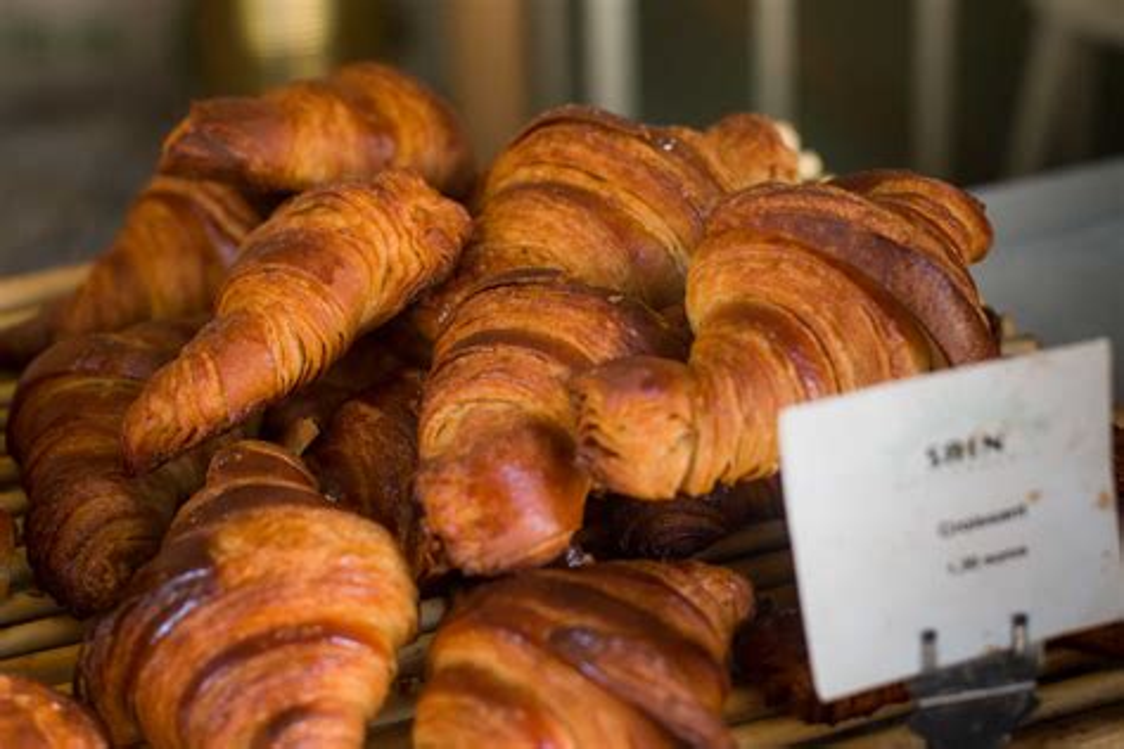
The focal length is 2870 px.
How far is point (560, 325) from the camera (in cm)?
82.5
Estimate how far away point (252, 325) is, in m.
0.85
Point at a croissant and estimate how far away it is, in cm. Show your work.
Pixel: (788, 325)
Endpoints: (584, 463), (973, 202)
Size in pixels = √((973 - 584)² + (463 - 202)²) = 468 px
True size ≈ 13.0 cm
Distance from the camera = focal length × true size / size in pixels = 2870 × 13.0 / 468 = 79.7 cm
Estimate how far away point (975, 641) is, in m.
0.77
